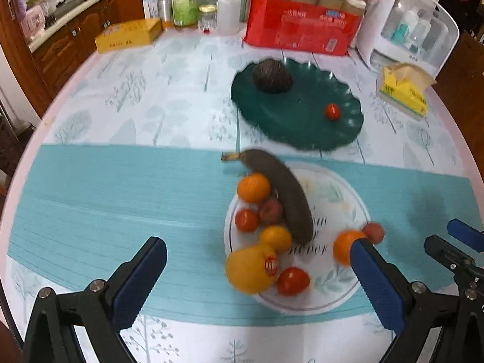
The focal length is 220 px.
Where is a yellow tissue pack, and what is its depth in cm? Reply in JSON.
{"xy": [403, 89], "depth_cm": 39.0}
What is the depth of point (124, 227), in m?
0.235
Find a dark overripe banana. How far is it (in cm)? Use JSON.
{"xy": [285, 196], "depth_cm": 25.3}
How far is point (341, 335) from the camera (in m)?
0.200
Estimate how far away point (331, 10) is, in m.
0.365
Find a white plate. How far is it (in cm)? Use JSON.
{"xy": [332, 296], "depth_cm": 22.5}
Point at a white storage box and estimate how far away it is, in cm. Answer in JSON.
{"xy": [410, 29], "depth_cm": 40.1}
